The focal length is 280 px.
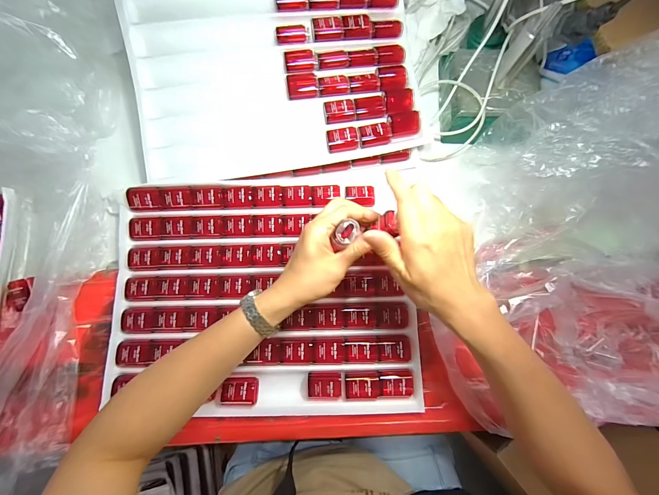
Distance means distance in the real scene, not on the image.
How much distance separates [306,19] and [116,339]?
502 millimetres

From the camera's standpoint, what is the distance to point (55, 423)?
349mm

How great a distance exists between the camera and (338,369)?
13.79 inches

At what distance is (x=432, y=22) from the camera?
44.8 centimetres

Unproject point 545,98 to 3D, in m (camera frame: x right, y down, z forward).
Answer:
(0.235, -0.162, 0.311)

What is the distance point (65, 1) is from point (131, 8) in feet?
0.38

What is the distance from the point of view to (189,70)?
40.3 cm

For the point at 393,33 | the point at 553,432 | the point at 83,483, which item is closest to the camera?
the point at 83,483

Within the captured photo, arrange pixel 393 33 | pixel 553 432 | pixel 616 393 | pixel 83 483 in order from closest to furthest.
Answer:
pixel 83 483 → pixel 553 432 → pixel 616 393 → pixel 393 33

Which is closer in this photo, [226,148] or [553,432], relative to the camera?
[553,432]

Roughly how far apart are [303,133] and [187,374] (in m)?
0.33

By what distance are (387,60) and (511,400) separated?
1.467ft

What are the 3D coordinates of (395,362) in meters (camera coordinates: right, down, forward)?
(0.082, 0.143, 0.353)

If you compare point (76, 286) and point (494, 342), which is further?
point (76, 286)

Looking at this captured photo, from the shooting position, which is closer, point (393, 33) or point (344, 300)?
point (344, 300)

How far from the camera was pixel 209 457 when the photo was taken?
21.88 inches

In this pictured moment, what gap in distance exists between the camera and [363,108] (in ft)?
1.32

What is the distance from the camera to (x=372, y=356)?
1.147 ft

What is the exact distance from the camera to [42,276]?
329 mm

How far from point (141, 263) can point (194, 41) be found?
0.32 meters

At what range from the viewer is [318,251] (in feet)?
0.91

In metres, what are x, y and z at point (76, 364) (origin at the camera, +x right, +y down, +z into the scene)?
(-0.334, 0.154, 0.373)

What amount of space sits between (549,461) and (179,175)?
0.52 meters
